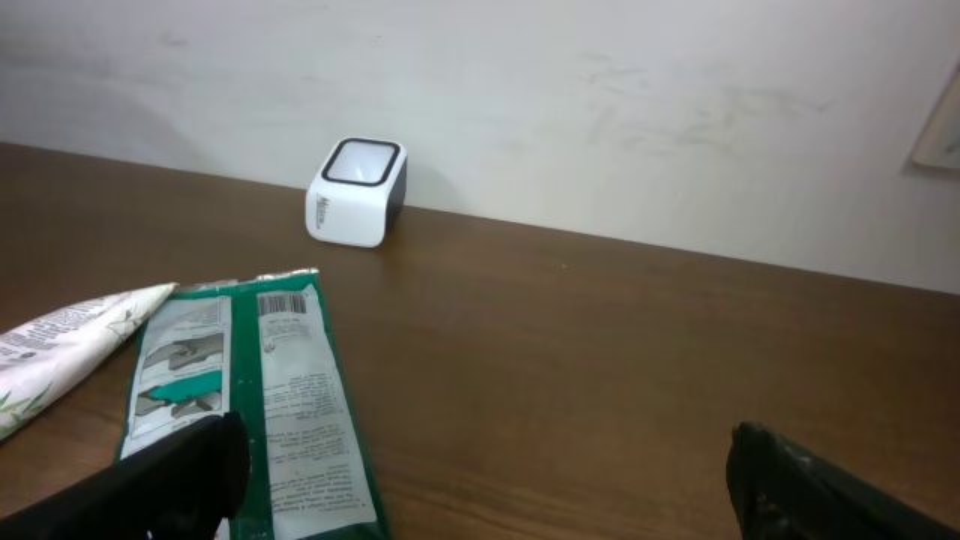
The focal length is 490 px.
Operator: If something struck the barcode @ <288, 302> on its right as seen in the photo, would the barcode @ <288, 302> move toward the middle or the edge of the frame?
Robot: the edge
Operator: To hold on to the teal packet @ <237, 347> with a single half-width crop, which side should I cut away, right or left?
Robot: right
